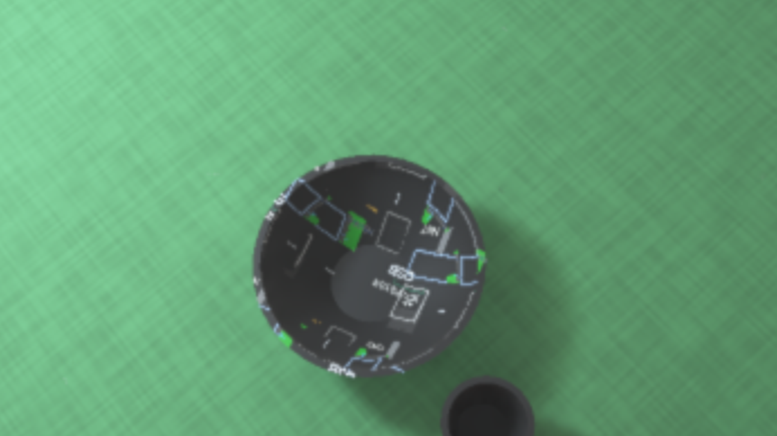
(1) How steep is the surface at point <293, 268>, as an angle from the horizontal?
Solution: 46 degrees
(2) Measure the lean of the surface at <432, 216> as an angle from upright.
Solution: 41 degrees
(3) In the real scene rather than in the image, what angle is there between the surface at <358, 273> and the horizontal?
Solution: 0 degrees
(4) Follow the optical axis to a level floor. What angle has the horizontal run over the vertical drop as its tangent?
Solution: 21 degrees
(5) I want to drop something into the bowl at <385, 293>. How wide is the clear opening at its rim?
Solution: 13.2cm
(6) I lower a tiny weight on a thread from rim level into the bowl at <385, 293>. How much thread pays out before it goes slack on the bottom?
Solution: 4.5cm
